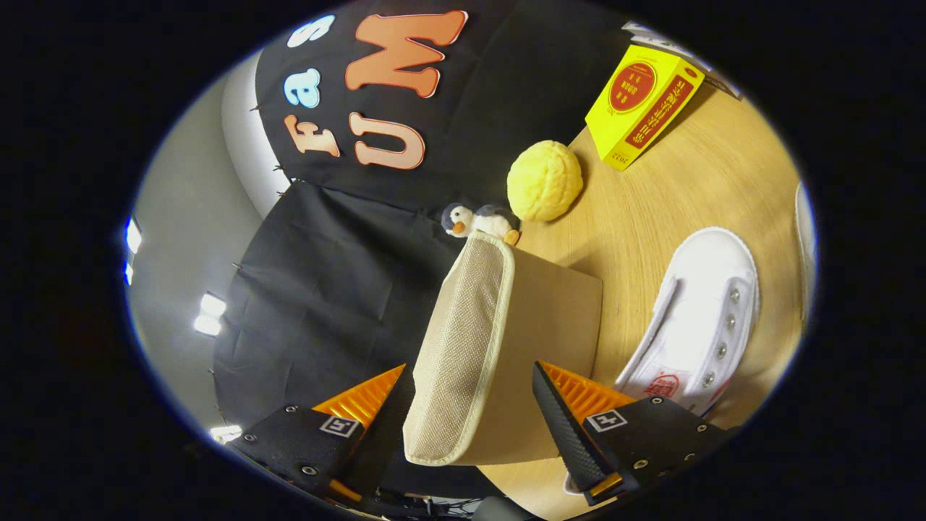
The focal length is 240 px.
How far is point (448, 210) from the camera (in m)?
0.61
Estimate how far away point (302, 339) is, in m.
0.87
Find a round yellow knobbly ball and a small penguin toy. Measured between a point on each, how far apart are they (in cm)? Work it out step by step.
Round yellow knobbly ball: at (545, 174), depth ≈ 33.5 cm
Small penguin toy: at (461, 221), depth ≈ 60.4 cm
Gap in the image plane ≈ 14.5 cm
Depth gap = 60.4 - 33.5 = 26.9 cm
Total distance = sqrt(gap in the image plane^2 + depth gap^2) = sqrt(14.5^2 + 26.9^2) = 30.6 cm
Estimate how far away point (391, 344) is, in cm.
95.8
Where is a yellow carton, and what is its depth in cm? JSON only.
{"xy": [622, 120], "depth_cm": 19.9}
